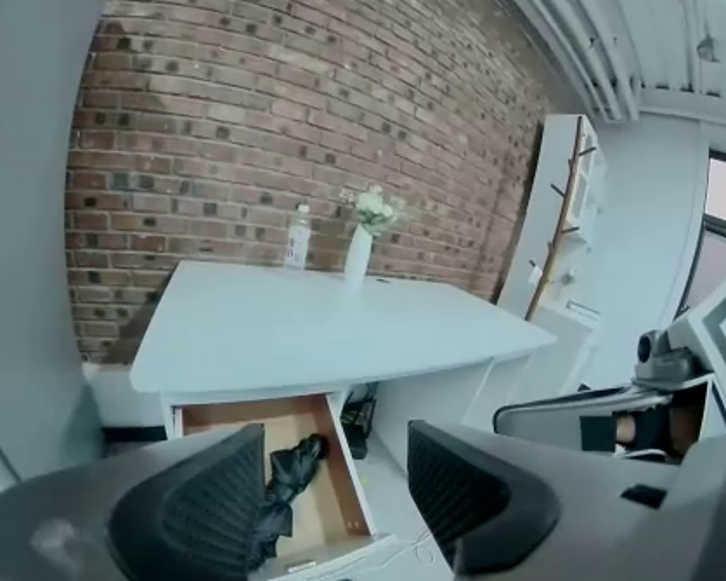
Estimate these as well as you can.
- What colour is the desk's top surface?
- The desk's top surface is white.
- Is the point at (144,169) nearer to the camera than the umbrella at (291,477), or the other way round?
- The nearer one is the umbrella at (291,477).
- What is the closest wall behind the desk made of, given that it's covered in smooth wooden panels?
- It's brick, not wooden panels.
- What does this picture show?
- A wide-angle view past two dark gripper fingers shows a white desk with a bottle and a vase of flowers on it, an open drawer holding a black folded item, and a brick wall behind.
